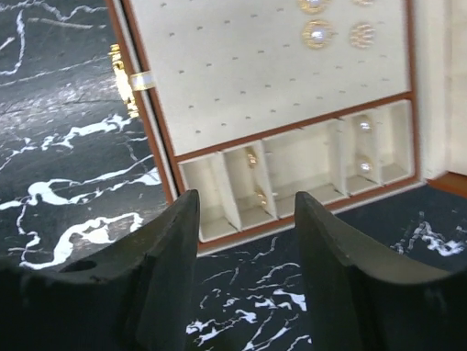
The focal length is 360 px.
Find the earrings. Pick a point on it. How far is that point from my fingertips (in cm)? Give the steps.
Where the fingertips would meet: at (246, 198), depth ≈ 14.9 cm
Earrings: at (317, 32), depth ≈ 19.6 cm
Ahead = object depth − fingertip depth = 19.6 − 14.9 = 4.7 cm
Right of the fingertips ≈ 3.9 cm
Down from the fingertips ≈ -8.5 cm
Distance = √(ahead² + right² + down²) = √(4.7² + 3.9² + (-8.5)²) = 10.5 cm
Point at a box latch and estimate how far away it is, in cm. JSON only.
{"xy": [123, 79], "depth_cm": 19.0}
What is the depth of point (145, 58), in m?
0.180
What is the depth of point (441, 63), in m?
0.223
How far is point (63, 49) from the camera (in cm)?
22.4
